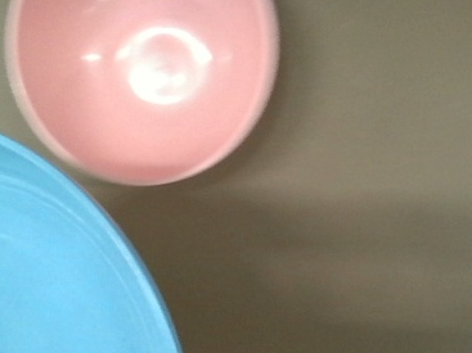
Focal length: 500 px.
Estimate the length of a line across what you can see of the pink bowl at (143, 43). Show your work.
Real span ≈ 13.6 cm
Opposite edges: (7, 62), (277, 62)
Apparent span = 277 - 7 = 270 px
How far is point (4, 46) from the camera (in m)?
0.30
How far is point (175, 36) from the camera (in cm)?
27.9
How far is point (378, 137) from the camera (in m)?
0.29
